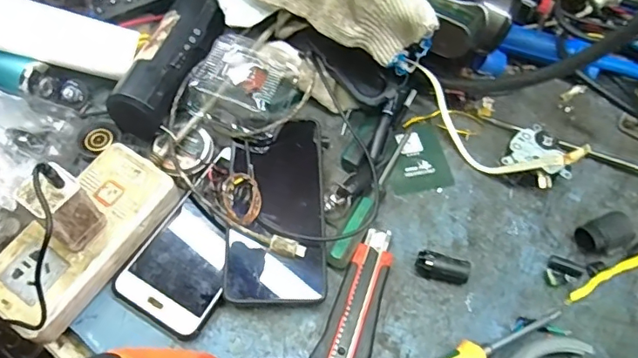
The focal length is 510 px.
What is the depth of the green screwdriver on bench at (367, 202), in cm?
42.3
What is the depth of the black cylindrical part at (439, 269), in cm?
39.4
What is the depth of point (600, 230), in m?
0.394
